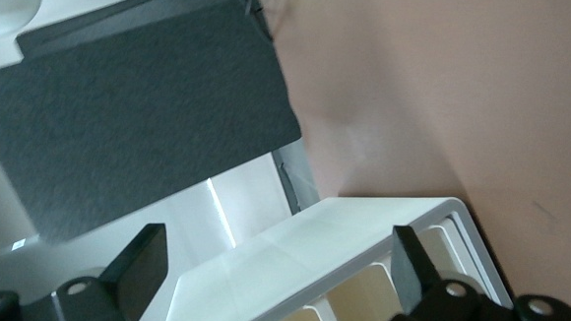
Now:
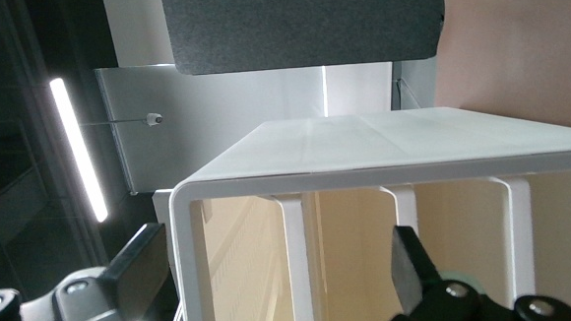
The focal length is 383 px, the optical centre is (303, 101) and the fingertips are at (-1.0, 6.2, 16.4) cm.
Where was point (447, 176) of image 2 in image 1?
[343, 278]
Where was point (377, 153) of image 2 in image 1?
[291, 278]
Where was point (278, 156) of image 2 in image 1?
[216, 317]
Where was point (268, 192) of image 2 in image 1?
out of view
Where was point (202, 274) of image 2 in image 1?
out of view
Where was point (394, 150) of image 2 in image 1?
[301, 270]
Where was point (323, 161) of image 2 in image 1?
[254, 306]
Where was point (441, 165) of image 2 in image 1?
[336, 273]
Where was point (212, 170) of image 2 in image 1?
out of view
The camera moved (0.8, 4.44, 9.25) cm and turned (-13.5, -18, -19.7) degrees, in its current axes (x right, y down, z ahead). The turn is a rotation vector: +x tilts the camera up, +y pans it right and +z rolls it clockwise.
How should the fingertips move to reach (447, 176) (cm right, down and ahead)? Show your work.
In image 1: (343, 278)
Lens distortion: small
With the camera's turn undone = (343, 278) rotated by (13.5, 18, 19.7) degrees = (414, 209)
Disparity in x = 414 - 447 = -33 px
Pixels from centre = 414 - 303 = 111 px
Depth = (focal length * move right - pixels from centre * move ahead) / disparity = (383 * 0.8 - 111 * 9.25) / (-33) = (306.4 - 1026.75) / (-33) = -720.35 / (-33) = 21.8 cm
Right of the camera = (x - centre x) * depth / focal length = (447 - 303) * 21.8 / 383 = 8.2 cm
Down from the camera = (y - centre y) * depth / focal length = (176 - 101) * 21.8 / 383 = 4.3 cm
From the fingertips = (right, down, depth) - fingertips = (8.2, 4.3, 21.8) - (-1.0, 6.2, 16.4) = (9.2, -1.9, 5.4) cm
Would the fingertips close on that exact spot? no
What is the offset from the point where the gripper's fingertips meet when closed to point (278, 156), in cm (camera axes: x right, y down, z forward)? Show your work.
In image 1: (216, 317)
Lens distortion: small, but the shift is too small to rely on once the turn is undone
Estimated depth: about 27.0 cm
Right of the camera = (x - centre x) * depth / focal length = (278 - 303) * 27.0 / 383 = -1.8 cm
Down from the camera = (y - centre y) * depth / focal length = (156 - 101) * 27.0 / 383 = 3.9 cm
From the fingertips = (right, down, depth) - fingertips = (-1.8, 3.9, 27.0) - (-1.0, 6.2, 16.4) = (-0.8, -2.3, 10.6) cm
Would the fingertips close on that exact spot? no
